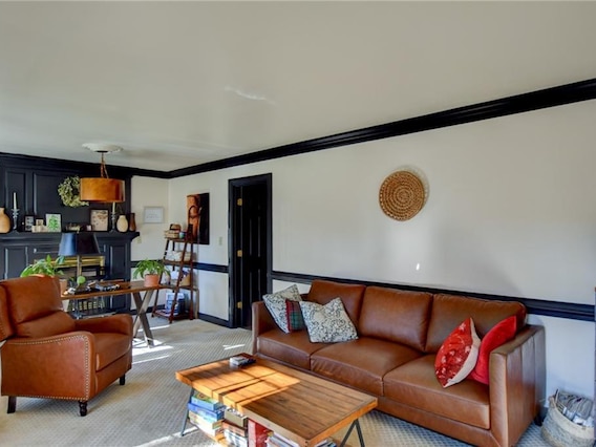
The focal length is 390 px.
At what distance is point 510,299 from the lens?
2996mm

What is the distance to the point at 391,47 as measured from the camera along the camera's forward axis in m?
2.10

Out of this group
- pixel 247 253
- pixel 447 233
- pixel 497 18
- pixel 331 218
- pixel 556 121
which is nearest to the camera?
pixel 497 18

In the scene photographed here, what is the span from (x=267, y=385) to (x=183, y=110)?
2.22 m

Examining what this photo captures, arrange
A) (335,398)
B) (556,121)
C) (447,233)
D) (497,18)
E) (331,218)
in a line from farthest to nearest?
(331,218) → (447,233) → (556,121) → (335,398) → (497,18)

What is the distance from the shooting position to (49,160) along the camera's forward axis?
518 centimetres

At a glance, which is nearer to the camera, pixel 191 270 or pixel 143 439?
pixel 143 439

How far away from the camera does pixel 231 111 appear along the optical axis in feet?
10.5

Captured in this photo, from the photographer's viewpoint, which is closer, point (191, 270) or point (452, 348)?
point (452, 348)

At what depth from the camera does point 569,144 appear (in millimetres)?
2762

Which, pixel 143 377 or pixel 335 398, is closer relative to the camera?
pixel 335 398

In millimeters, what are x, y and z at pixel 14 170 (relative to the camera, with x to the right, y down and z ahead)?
(-3733, -696, 4953)

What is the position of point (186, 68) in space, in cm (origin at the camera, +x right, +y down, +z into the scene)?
(-68, -94, 233)

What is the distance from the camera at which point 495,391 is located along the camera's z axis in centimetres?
223

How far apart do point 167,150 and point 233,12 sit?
3.38 metres

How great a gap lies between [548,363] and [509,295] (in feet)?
1.70

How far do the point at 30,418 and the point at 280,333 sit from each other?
2.01 metres

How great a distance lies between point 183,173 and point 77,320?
10.7 feet

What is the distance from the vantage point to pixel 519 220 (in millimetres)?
2971

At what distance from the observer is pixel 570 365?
2.75m

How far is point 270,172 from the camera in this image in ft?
16.0

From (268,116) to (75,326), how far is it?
8.16ft

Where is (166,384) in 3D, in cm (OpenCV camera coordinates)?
(-117, 143, 339)
